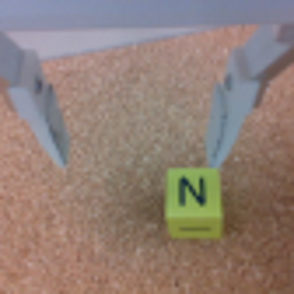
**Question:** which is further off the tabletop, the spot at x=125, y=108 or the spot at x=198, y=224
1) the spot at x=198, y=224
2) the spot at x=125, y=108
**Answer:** 1

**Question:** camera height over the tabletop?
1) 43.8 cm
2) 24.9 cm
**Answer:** 2

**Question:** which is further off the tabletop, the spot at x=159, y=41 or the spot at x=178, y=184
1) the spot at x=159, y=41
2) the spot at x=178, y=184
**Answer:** 2

